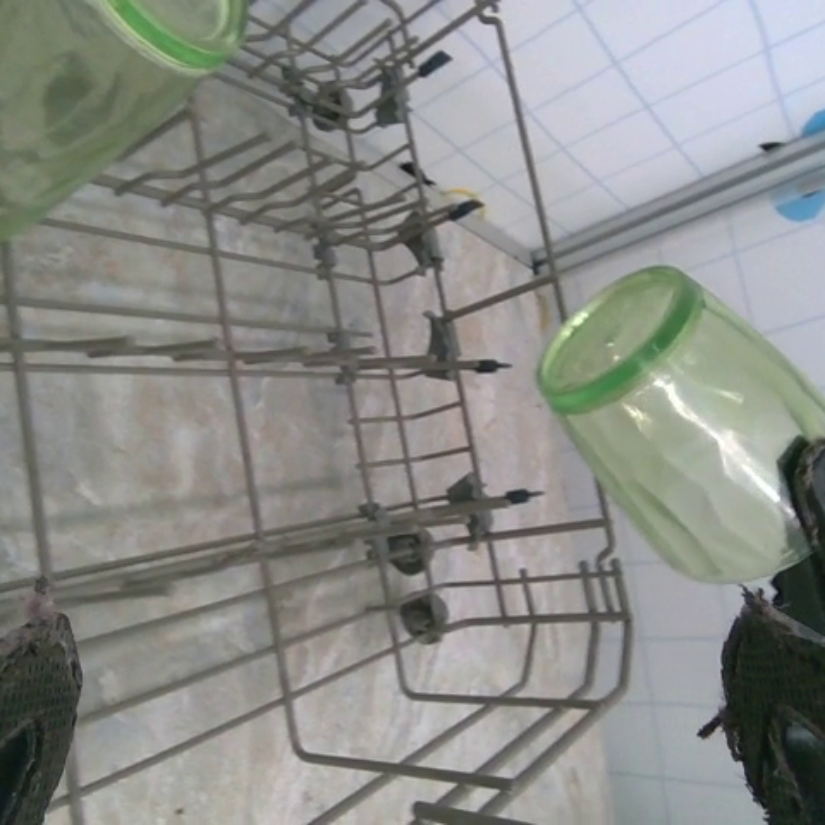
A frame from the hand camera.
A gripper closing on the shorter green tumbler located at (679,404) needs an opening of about 0.074 m.
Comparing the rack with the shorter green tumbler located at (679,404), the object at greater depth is the rack.
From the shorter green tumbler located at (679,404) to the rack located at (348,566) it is 0.272 m.
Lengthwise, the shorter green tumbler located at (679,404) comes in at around 0.106 m.
